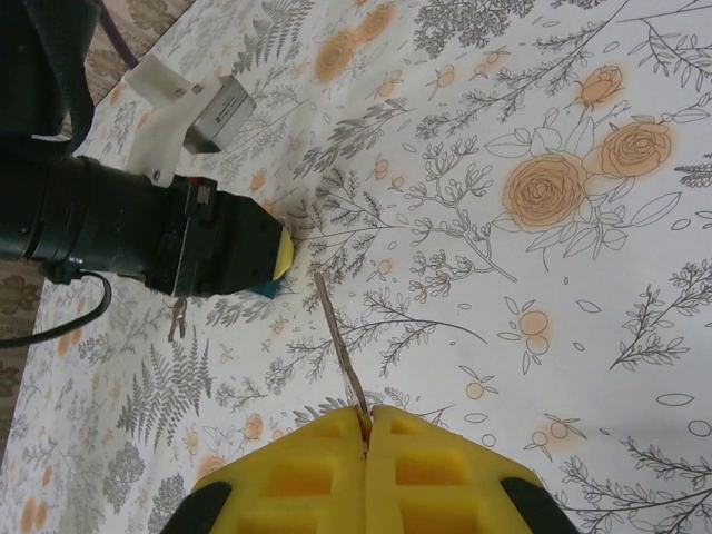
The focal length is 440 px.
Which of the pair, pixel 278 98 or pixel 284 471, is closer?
pixel 284 471

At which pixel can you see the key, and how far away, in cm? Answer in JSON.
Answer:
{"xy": [178, 318], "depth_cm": 39.6}

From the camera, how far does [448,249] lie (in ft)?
0.78

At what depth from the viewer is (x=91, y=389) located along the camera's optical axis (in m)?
0.48

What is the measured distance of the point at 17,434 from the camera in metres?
0.59

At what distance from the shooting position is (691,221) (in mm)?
170

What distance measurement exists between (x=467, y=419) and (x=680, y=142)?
0.499ft

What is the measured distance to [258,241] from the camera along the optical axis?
26.9cm

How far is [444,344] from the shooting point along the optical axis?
22.4cm

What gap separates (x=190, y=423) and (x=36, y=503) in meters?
0.32

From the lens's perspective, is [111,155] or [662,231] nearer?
[662,231]

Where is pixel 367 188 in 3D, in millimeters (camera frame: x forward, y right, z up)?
(288, 6, 52)

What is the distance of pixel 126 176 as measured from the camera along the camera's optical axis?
228 mm

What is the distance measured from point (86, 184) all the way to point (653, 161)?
258 millimetres

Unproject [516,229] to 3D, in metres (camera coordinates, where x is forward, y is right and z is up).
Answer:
(0.216, 0.078, 0.018)

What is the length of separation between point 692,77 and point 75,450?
0.60m

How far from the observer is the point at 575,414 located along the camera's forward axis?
0.586 ft
